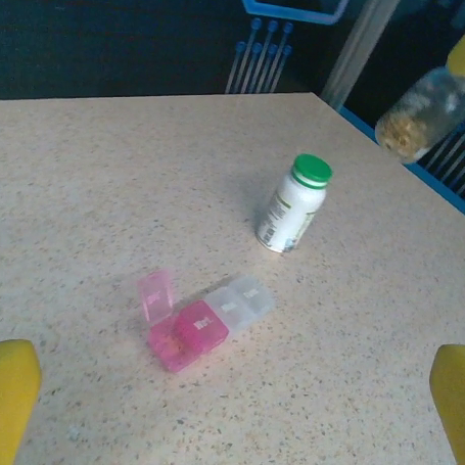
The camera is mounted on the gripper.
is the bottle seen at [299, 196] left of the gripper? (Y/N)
N
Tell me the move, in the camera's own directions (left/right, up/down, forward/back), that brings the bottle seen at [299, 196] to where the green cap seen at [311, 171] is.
Right 1.0 cm, up 2.5 cm, back 0.7 cm
